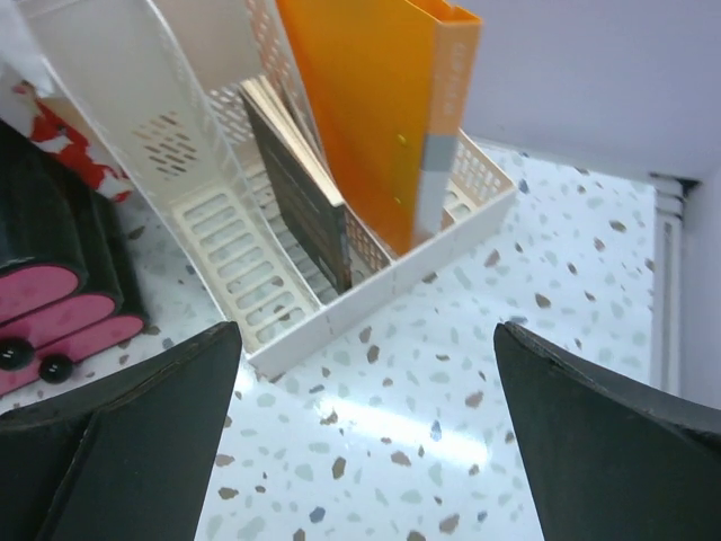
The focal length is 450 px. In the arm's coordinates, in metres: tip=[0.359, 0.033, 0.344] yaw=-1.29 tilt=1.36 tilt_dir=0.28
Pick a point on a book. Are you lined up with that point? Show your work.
Book: pixel (311, 203)
Where the gripper would land if it went straight down: (374, 448)
Offset right in the picture ~ -0.048 m
Offset up in the picture ~ 0.166 m
Picture right, in the arm's axes = (cos(yaw), sin(yaw)) = (cos(-1.29), sin(-1.29)) = (0.277, -0.961)
Picture up, in the arm's axes = (-sin(yaw), cos(yaw)) = (0.961, 0.277)
Move = offset right * picture right + offset up * picture up = -0.048 * (0.277, -0.961) + 0.166 * (0.961, 0.277) = (0.146, 0.092) m
Goal = tip + move = (0.359, 0.033) + (0.146, 0.092) = (0.505, 0.125) m
Distance to move = sqrt(0.146**2 + 0.092**2) = 0.173 m
Lined up (within 0.02 m)? 0.173 >= 0.02, so no
